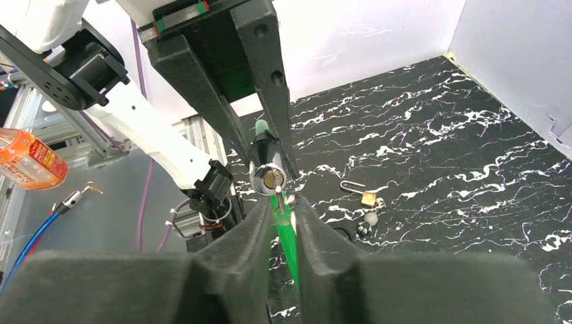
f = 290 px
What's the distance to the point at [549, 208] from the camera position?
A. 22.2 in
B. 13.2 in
A

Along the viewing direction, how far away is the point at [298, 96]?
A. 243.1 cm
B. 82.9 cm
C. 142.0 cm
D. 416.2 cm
B

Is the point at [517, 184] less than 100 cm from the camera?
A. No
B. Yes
B

